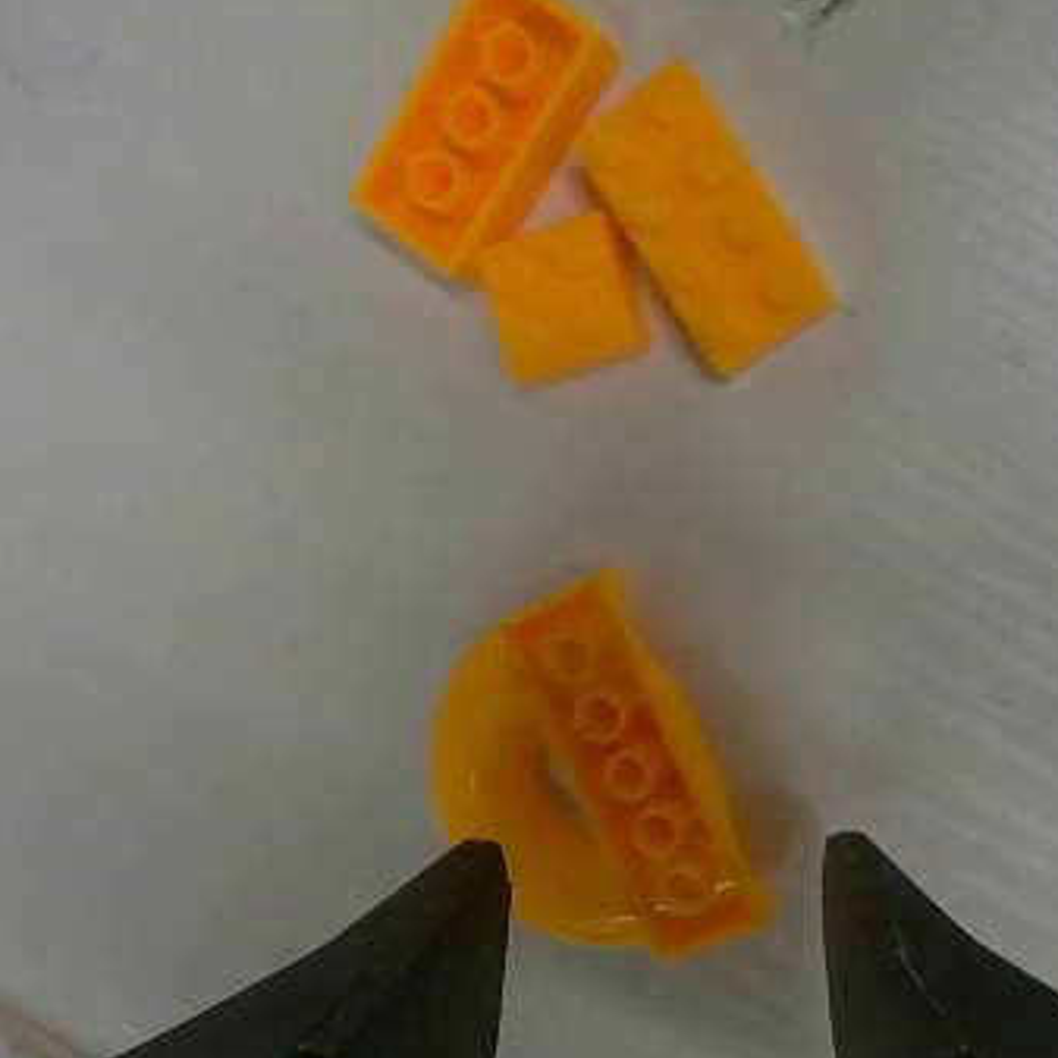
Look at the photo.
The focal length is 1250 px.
gripper opening for the square orange brick at (557, 284)	17 mm
the orange lego at (516, 73) width (real)	18 mm
est. distance the orange lego at (516, 73) to the square orange brick at (557, 284)	24 mm
the square orange brick at (557, 284) distance from lens	144 mm
est. length of the orange lego at (516, 73)	32 mm
